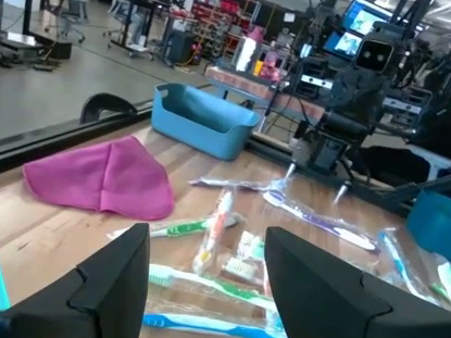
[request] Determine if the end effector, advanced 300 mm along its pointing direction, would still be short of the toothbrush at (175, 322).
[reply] No.
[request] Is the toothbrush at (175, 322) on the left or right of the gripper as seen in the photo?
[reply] Left.
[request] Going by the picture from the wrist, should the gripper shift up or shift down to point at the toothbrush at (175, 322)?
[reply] Down.
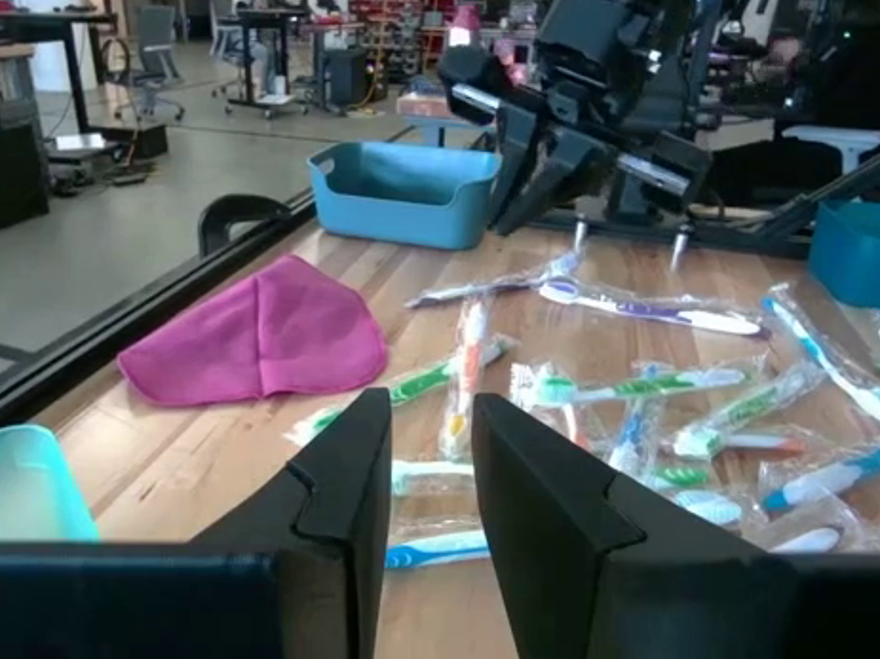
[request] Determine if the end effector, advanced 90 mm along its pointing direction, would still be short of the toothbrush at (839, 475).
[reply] Yes.
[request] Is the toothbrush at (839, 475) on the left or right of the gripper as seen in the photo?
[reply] Right.
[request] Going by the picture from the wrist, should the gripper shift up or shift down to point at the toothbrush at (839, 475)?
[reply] Down.
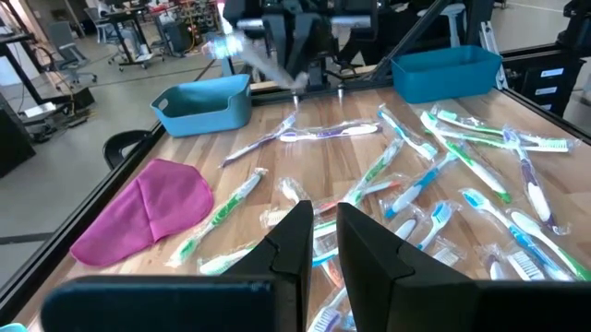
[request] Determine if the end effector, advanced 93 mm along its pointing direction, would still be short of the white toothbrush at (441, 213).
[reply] Yes.
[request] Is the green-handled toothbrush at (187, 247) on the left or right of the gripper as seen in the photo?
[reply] Left.
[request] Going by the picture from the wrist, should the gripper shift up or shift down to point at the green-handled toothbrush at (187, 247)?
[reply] Down.
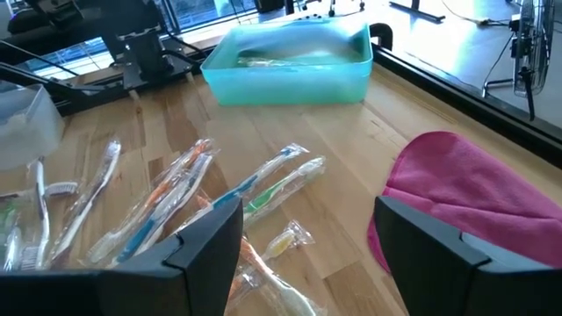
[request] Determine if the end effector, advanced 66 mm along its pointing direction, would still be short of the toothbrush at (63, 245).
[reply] Yes.
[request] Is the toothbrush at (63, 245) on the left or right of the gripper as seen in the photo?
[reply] Left.
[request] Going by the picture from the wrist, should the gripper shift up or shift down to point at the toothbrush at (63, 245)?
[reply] Down.
